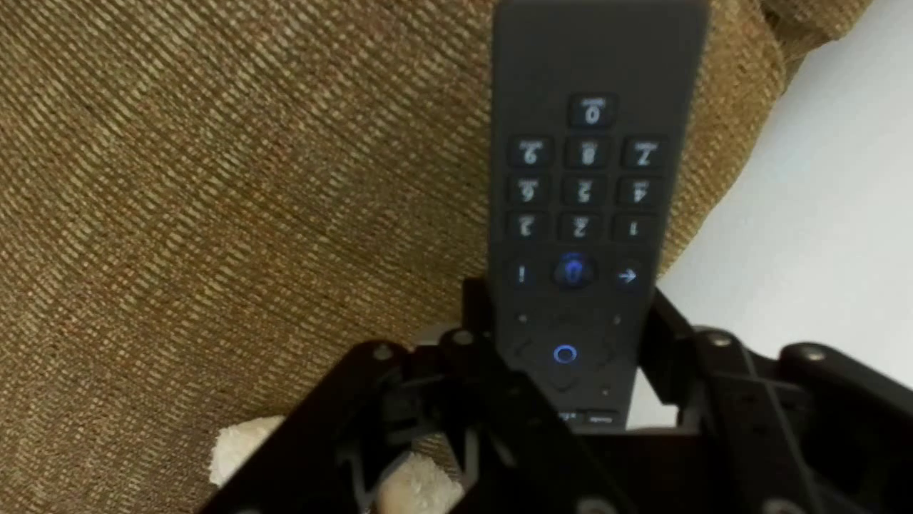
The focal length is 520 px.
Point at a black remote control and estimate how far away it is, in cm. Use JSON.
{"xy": [597, 58], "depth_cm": 11.5}
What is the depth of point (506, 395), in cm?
9.6
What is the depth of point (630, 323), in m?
0.145
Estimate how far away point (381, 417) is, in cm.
11.1
